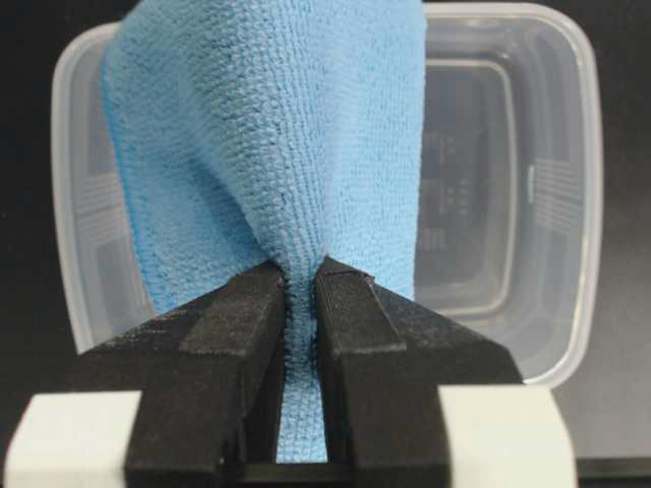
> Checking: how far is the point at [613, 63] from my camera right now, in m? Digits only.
0.293
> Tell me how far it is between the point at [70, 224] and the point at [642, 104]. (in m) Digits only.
0.257
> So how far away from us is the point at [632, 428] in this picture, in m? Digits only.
0.312
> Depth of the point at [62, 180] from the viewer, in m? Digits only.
0.257
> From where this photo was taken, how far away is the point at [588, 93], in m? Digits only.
0.245
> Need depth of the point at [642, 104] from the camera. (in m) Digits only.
0.294
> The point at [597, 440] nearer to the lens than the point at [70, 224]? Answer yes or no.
No
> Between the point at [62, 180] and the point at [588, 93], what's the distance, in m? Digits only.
0.207
